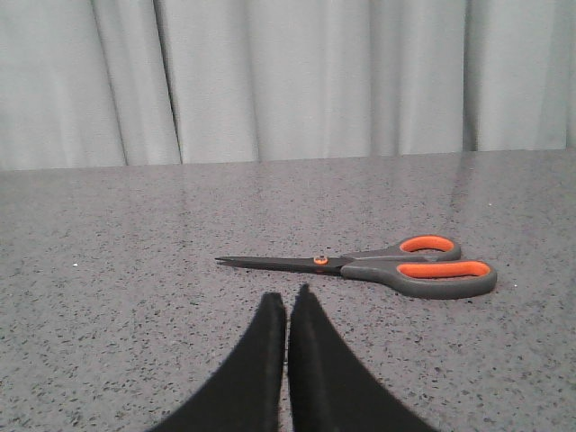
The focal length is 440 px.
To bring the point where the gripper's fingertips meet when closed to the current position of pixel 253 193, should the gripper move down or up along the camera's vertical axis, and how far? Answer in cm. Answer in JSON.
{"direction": "up", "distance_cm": 3.8}

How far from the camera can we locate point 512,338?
25.8 cm

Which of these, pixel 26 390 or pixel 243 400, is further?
pixel 26 390

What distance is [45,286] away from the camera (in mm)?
321

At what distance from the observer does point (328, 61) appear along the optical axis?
570mm

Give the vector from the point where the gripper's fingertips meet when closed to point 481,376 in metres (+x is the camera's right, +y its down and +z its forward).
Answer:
(0.099, 0.059, 0.114)

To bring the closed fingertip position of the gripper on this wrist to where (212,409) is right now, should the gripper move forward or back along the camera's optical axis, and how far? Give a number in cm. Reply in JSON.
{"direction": "back", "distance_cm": 5.1}

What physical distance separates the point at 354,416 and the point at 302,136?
57.4 centimetres

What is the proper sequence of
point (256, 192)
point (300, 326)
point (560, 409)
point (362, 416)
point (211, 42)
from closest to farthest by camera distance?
1. point (362, 416)
2. point (300, 326)
3. point (560, 409)
4. point (256, 192)
5. point (211, 42)

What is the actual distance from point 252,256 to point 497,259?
0.619 ft

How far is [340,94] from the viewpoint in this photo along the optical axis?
58.6 centimetres

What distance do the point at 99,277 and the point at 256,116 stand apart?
34.4 centimetres

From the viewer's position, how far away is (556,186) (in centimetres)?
49.1

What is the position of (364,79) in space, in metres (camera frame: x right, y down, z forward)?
(0.099, -0.156, 0.587)

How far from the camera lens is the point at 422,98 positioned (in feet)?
1.98

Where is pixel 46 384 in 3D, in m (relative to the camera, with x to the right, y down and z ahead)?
(-0.126, 0.097, 0.232)

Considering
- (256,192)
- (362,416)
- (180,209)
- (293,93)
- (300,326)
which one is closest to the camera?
(362,416)

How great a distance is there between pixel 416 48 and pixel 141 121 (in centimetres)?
36.9

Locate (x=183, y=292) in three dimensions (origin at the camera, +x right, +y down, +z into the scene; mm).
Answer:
(-73, 66, 308)

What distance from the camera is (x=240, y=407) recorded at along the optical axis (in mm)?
67

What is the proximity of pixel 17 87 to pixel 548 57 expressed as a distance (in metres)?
0.68

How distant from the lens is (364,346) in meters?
0.25

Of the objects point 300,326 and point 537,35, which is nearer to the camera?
point 300,326

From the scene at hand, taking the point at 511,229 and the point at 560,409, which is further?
the point at 511,229

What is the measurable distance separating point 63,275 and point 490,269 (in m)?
0.31

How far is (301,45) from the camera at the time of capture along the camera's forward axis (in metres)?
0.59

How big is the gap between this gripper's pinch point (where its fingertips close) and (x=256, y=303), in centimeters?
18.4
